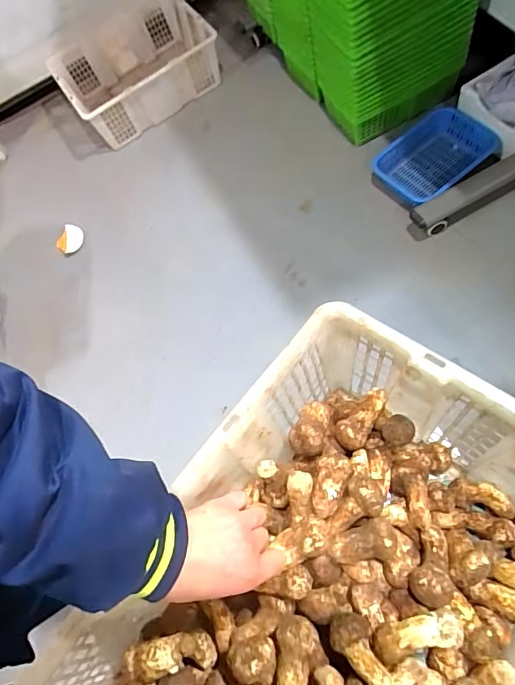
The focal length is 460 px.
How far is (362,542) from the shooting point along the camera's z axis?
42.2cm

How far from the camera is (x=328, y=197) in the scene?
1.26m

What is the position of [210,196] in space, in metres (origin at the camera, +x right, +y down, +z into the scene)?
(-0.145, -0.448, 1.419)

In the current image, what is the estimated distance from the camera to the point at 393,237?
115.9cm

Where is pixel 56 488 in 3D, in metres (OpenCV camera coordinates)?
(-0.124, 0.090, 0.281)

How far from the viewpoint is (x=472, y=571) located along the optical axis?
1.311ft

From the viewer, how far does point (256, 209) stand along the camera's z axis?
137.6 cm

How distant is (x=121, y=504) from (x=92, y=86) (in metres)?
1.78

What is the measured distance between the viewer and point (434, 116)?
1.20 m

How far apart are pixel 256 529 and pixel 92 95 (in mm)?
1778

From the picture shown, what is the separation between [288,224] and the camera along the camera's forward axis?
1292mm

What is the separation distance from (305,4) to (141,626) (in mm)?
1295

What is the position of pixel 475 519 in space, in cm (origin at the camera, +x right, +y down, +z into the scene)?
(22.4, 18.2, 45.9)

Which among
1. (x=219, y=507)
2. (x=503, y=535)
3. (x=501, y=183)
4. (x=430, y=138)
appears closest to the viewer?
(x=219, y=507)

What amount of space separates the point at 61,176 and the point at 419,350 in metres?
1.49

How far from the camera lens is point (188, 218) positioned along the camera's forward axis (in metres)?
1.42

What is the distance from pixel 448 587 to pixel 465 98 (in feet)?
3.77

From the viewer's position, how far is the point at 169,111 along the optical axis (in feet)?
4.71

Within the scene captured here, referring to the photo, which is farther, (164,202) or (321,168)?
(164,202)

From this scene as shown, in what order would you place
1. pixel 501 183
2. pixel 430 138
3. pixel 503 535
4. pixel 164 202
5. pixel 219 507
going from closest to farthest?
pixel 219 507
pixel 503 535
pixel 501 183
pixel 430 138
pixel 164 202

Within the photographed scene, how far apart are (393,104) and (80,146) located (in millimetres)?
1033

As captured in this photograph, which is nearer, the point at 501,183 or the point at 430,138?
the point at 501,183
